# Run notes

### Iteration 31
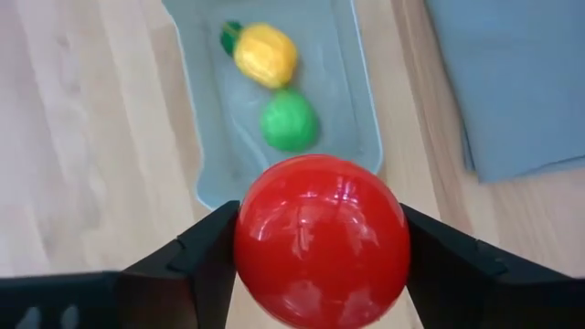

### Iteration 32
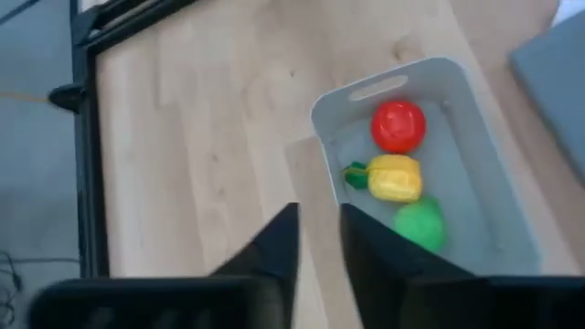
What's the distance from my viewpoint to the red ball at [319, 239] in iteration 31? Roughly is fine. Approximately 7 centimeters
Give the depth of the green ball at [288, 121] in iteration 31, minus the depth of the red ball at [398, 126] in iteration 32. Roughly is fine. -5 centimeters
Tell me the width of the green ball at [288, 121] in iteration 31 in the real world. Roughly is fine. Approximately 5 centimeters
